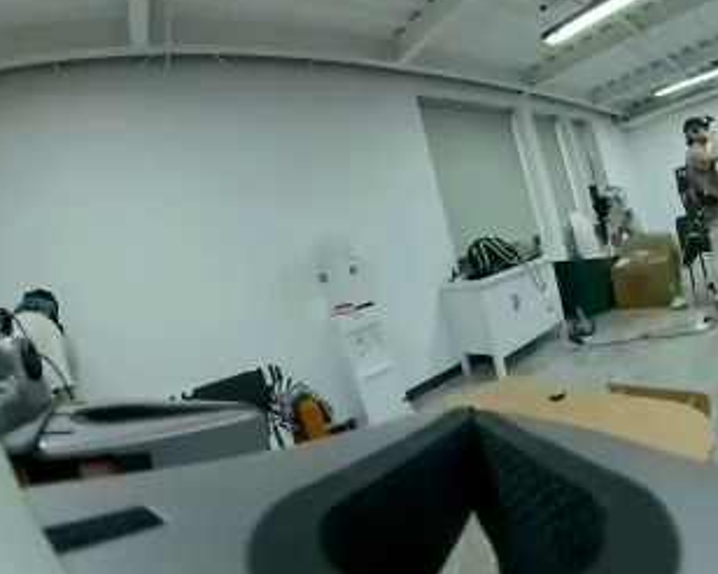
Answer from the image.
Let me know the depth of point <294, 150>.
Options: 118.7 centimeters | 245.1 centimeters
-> 245.1 centimeters
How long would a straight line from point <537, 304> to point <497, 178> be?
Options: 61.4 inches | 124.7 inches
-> 61.4 inches
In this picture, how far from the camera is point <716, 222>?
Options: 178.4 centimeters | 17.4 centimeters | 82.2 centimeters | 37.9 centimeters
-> 178.4 centimeters
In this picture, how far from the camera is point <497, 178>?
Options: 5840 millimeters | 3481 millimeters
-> 3481 millimeters
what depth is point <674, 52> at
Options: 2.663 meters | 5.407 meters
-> 2.663 meters
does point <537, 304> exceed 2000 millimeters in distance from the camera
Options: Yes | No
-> Yes
